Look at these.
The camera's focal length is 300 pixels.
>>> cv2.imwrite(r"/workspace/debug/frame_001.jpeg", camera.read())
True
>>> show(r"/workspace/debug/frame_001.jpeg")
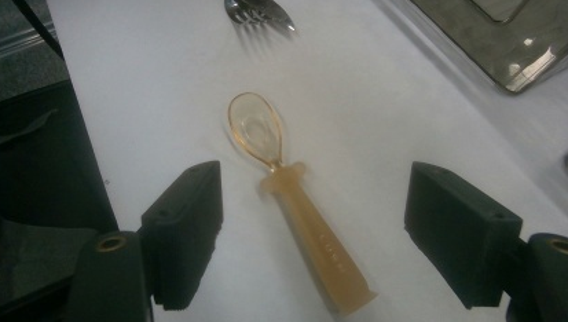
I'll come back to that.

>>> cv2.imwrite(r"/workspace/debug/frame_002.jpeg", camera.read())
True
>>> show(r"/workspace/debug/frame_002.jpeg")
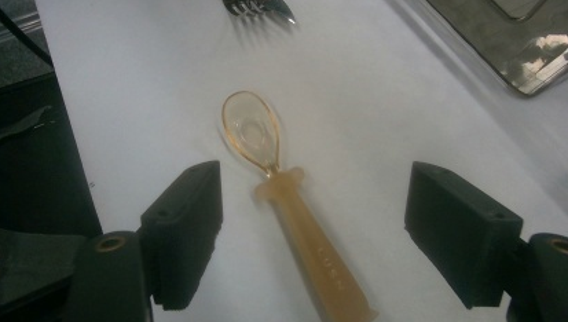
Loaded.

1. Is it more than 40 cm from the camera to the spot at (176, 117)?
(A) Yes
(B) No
(B) No
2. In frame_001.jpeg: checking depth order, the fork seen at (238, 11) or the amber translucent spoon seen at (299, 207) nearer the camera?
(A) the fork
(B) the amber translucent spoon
(B) the amber translucent spoon
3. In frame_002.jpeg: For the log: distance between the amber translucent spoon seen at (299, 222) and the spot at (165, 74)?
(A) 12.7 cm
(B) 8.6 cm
(A) 12.7 cm
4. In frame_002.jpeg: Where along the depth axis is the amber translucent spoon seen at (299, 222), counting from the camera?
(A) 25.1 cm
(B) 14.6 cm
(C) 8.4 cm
(B) 14.6 cm
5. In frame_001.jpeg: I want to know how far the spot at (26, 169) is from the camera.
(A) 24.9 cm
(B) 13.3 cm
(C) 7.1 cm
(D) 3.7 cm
(A) 24.9 cm
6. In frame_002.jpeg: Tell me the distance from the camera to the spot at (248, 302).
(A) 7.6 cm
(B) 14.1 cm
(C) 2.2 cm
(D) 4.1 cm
(B) 14.1 cm
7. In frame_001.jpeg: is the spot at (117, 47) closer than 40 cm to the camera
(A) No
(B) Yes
(B) Yes
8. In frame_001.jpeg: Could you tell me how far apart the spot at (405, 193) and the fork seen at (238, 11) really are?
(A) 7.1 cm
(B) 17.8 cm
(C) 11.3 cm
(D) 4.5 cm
(B) 17.8 cm
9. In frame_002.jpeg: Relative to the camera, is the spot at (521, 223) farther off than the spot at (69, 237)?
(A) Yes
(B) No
(B) No
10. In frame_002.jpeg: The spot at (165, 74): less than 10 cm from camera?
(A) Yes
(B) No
(B) No
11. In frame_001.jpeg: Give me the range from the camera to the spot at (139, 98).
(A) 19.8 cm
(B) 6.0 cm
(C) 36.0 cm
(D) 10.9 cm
(A) 19.8 cm
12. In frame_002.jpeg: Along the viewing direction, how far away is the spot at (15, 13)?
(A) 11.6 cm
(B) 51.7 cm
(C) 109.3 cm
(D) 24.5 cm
(C) 109.3 cm
